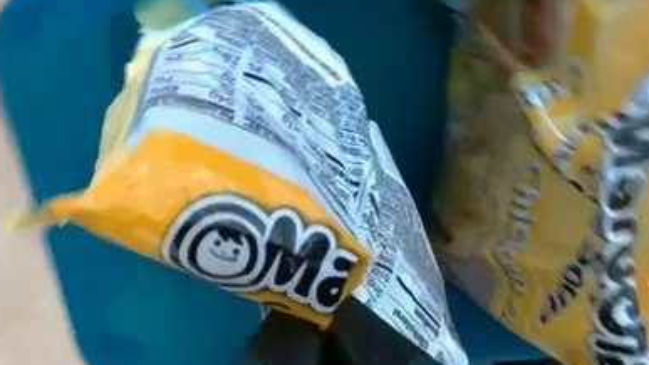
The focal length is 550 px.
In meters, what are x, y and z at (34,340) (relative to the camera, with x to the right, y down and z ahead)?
(-0.137, 0.075, 0.240)

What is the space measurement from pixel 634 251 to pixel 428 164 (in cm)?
9.3

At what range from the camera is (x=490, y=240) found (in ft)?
0.542

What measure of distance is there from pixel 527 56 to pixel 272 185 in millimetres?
91

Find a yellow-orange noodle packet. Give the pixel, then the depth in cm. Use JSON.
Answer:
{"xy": [255, 181], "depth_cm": 8.0}

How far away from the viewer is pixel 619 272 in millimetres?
125

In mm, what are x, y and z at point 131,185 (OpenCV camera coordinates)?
(-26, 0, 72)

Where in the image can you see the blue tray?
[71, 183]

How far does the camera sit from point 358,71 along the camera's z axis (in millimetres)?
197

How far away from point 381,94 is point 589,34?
0.085m

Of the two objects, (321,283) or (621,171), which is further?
(621,171)

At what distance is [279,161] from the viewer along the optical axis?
86 mm

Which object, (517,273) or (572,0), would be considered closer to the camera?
(572,0)

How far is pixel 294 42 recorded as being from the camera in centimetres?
11.8

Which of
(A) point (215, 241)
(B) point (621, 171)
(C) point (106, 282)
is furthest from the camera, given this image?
(C) point (106, 282)

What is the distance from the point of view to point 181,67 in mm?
91

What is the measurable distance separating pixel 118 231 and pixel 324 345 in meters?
0.036

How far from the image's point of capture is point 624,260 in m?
0.124

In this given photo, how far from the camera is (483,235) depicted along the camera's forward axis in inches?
6.67
